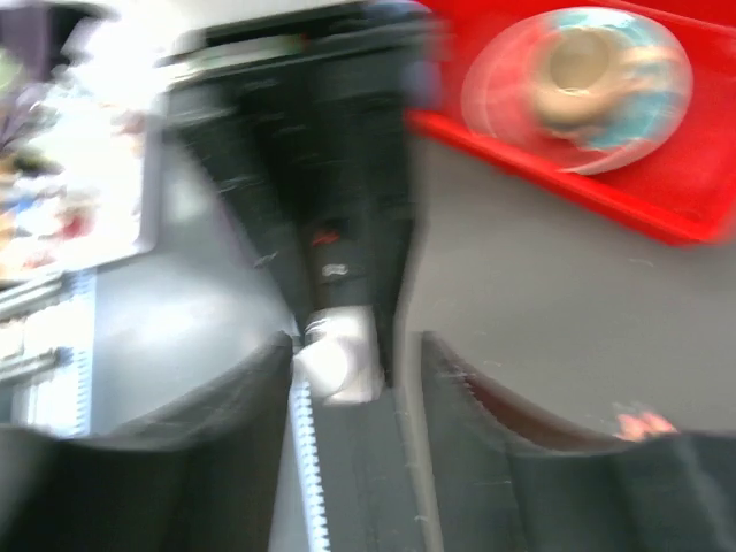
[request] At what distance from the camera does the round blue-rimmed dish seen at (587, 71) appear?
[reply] roughly 469 mm
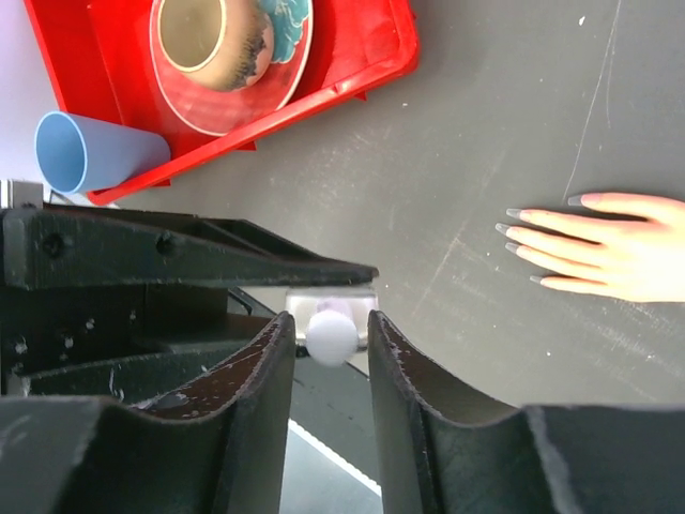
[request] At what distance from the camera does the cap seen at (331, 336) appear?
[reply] roughly 145 mm
